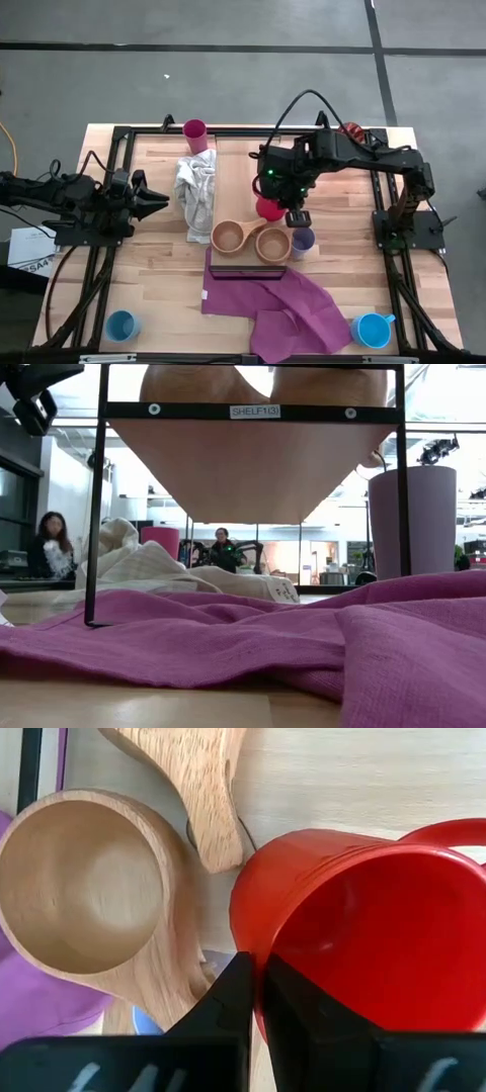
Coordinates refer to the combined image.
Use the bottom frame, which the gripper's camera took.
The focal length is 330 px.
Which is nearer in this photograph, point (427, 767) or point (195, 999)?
point (195, 999)

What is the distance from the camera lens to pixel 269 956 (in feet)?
0.33

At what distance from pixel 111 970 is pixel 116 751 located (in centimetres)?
14.4

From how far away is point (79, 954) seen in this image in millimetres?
168

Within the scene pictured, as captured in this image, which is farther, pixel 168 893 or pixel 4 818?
pixel 4 818

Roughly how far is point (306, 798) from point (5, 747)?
366mm

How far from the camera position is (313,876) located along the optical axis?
9.3 centimetres

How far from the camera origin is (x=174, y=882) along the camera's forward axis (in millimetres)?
149

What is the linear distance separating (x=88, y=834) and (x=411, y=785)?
7.50 inches

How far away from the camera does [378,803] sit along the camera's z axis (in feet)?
0.66

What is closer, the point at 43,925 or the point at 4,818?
the point at 43,925

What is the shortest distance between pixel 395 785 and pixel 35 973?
1.288ft

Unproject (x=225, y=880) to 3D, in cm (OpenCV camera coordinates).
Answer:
(-1.1, -1.9, 20.7)

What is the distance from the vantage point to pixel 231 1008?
67 mm

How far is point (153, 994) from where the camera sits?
5.84 inches

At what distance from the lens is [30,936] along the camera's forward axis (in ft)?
0.52

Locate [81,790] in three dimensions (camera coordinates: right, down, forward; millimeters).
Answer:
(-73, -54, 144)

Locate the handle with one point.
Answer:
(465, 834)
